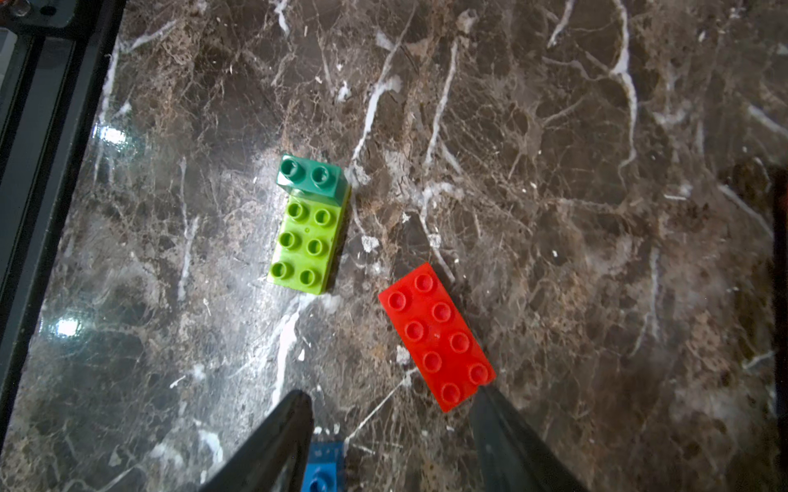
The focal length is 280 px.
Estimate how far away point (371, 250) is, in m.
0.17
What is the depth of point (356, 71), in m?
0.18
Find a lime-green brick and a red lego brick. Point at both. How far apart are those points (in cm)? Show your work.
Lime-green brick: pixel (308, 238), depth ≈ 15.8 cm
Red lego brick: pixel (439, 340), depth ≈ 14.0 cm
Difference in the image plane ≈ 8.7 cm
Depth difference = 15.8 − 14.0 = 1.8 cm
Straight-line distance = √(difference in the image plane² + depth difference²) = √(8.7² + 1.8²) = 8.9 cm
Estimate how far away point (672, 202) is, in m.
0.17
